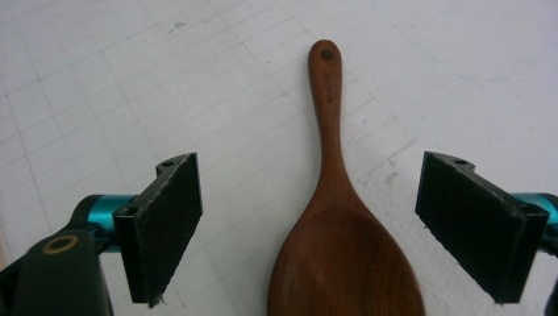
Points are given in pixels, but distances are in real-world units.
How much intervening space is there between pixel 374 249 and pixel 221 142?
0.110 meters

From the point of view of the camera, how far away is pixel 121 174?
7.04 inches

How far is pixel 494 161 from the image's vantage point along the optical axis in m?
0.176

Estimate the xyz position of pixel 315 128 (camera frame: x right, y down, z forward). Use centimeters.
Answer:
(2.4, -1.9, 18.9)

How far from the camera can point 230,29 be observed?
229 millimetres

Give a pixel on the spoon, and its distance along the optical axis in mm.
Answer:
[336,184], 157 mm

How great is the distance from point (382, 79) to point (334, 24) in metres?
0.063

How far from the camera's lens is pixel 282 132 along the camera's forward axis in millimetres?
188

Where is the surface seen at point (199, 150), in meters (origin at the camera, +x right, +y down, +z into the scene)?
(-0.051, -0.004, 0.184)

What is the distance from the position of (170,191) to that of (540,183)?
0.677 ft

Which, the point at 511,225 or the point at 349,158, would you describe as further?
the point at 349,158

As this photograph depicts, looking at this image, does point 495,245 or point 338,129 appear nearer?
point 495,245

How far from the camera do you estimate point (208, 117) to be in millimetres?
194

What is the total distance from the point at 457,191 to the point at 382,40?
173 mm

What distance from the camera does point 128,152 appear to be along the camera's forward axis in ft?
0.607

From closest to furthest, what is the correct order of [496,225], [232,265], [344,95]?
[496,225] → [232,265] → [344,95]

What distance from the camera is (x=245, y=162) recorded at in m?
0.180

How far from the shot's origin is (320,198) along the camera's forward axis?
155mm
